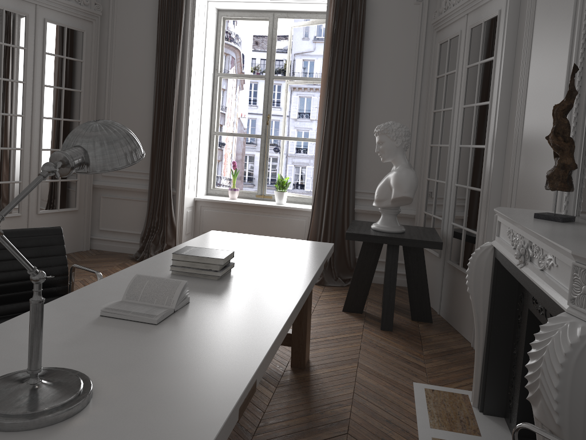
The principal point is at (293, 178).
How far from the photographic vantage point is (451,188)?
14.5 feet

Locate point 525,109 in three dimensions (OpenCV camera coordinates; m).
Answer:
(1.57, -0.47, 3.42)

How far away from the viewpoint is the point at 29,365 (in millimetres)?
1214

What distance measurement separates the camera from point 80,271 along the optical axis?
5.05m

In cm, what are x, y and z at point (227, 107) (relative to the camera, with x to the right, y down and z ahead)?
(-119, -128, 916)

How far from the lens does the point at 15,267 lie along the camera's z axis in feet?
7.69

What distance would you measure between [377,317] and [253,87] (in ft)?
18.9

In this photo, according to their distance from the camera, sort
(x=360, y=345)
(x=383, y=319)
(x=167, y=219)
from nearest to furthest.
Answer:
1. (x=360, y=345)
2. (x=383, y=319)
3. (x=167, y=219)

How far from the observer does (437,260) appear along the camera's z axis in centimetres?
464

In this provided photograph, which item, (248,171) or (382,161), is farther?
(248,171)

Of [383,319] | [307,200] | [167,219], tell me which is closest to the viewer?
[383,319]

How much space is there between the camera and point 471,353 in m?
3.67

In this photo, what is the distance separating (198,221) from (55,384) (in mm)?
4963

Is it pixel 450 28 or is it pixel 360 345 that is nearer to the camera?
pixel 360 345

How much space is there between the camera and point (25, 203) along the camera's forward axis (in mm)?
5199

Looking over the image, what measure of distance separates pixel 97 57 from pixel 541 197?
4.87m

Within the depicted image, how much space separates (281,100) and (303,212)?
3690 mm

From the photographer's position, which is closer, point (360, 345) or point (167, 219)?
point (360, 345)

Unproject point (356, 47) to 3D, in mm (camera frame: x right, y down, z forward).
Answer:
(655, -1363, 5243)

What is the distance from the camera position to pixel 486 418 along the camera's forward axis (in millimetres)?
2762

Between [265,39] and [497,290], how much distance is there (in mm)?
7235

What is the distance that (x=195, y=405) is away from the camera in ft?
4.15

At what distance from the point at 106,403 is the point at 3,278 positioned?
1368mm
